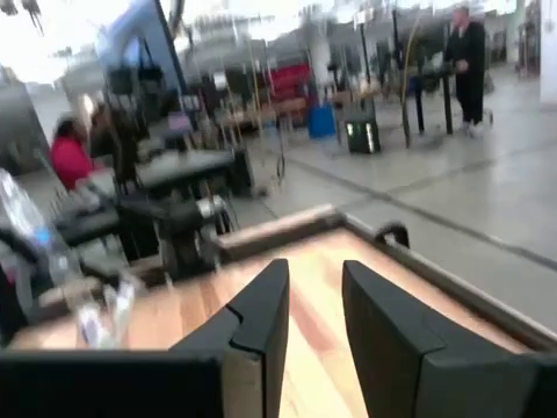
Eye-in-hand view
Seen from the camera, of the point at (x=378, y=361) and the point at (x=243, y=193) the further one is the point at (x=243, y=193).
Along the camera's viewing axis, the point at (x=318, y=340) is 542 mm out.
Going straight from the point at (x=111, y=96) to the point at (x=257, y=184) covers 4163 mm.
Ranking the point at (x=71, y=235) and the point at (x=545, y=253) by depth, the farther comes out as the point at (x=545, y=253).
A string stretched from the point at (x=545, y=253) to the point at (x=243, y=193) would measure 3158 mm.
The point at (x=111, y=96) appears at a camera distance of 658 mm.
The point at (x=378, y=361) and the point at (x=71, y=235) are 1235 mm apart.
